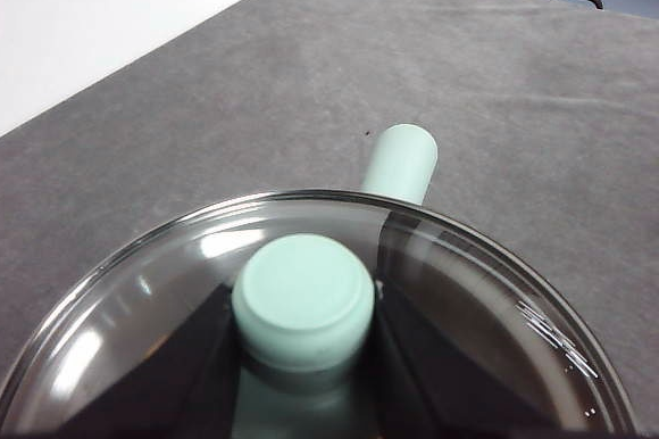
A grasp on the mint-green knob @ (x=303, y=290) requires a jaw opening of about 2.7 centimeters.
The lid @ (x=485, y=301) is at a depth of 16.9 centimeters.
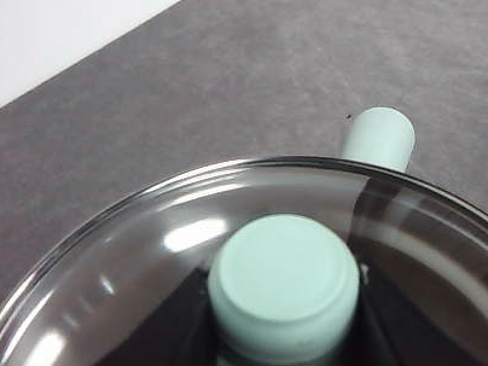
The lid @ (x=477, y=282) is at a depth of 17.1 centimeters.
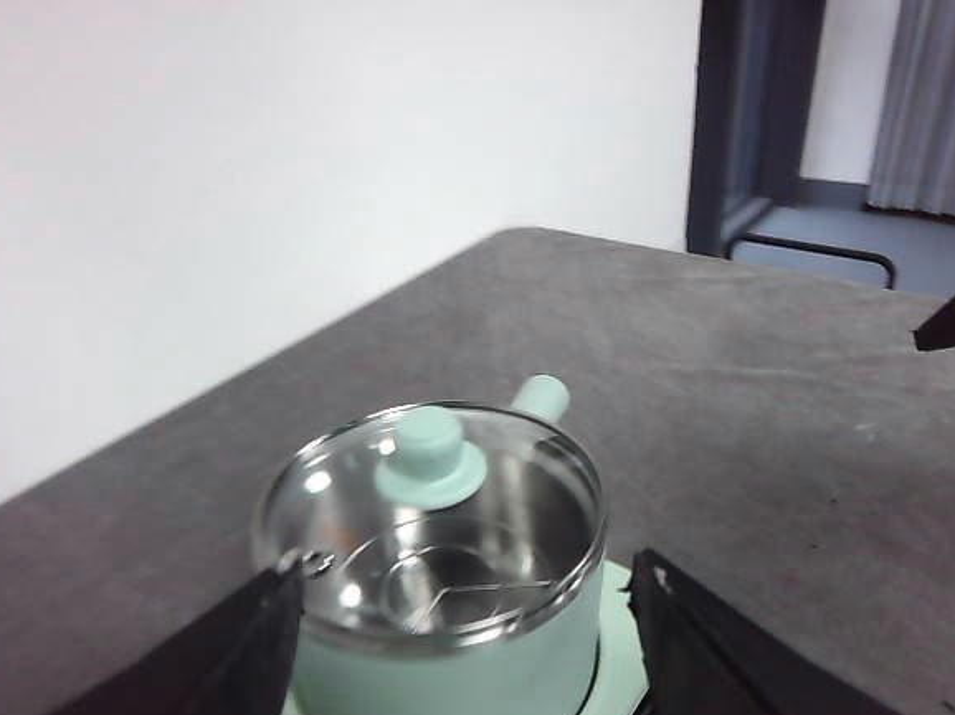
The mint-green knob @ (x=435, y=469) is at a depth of 31.7 centimeters.
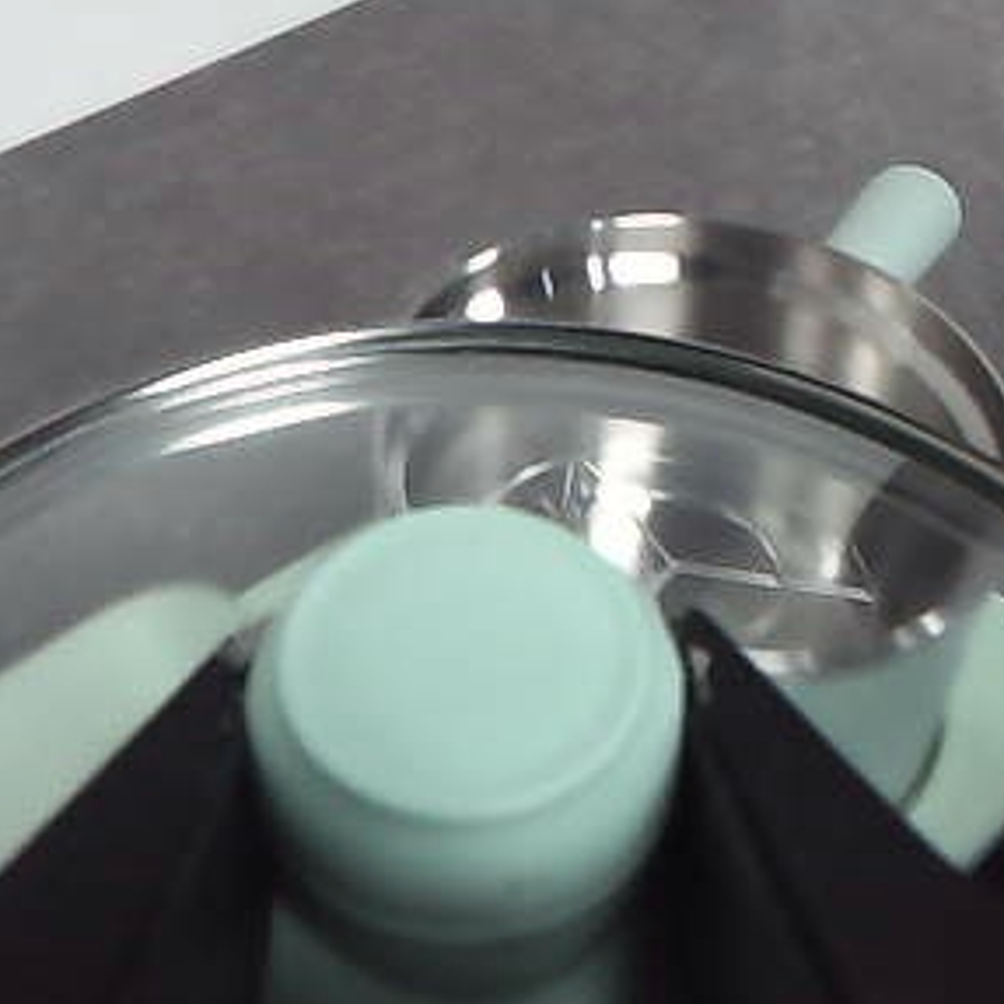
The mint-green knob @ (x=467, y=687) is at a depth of 10.7 centimeters.
